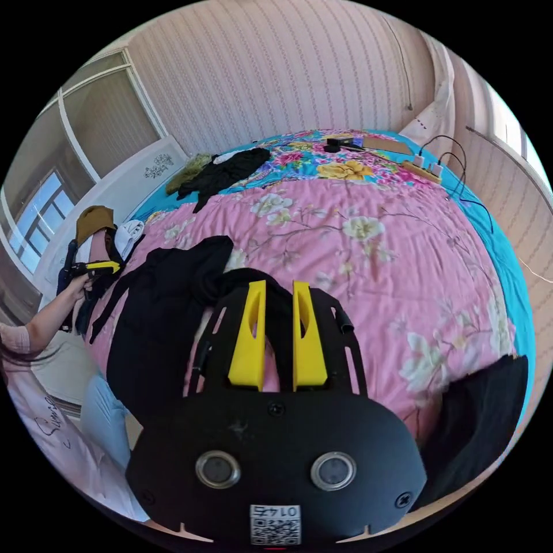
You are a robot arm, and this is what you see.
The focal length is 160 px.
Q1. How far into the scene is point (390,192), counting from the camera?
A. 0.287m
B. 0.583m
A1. B

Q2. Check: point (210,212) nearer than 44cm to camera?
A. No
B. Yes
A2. A

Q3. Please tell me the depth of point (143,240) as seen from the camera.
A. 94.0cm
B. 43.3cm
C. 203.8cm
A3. A

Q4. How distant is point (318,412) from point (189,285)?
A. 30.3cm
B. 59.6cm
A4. B

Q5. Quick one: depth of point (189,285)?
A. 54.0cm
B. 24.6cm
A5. A

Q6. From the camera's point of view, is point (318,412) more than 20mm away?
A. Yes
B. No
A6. A

